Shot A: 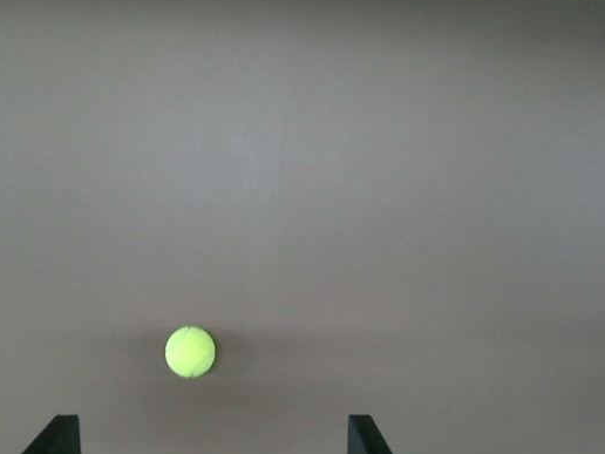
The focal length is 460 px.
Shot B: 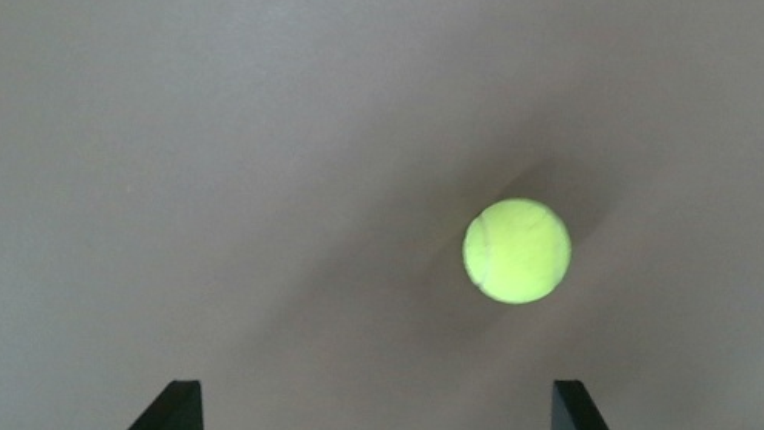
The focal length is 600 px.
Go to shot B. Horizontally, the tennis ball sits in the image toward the right.
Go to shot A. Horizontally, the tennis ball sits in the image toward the left.
